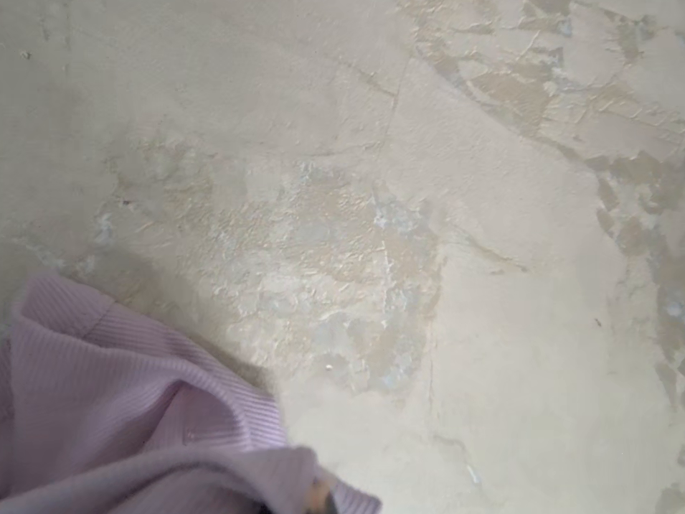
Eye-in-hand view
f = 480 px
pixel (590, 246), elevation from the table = 0 millimeters
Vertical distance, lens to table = 191 millimeters
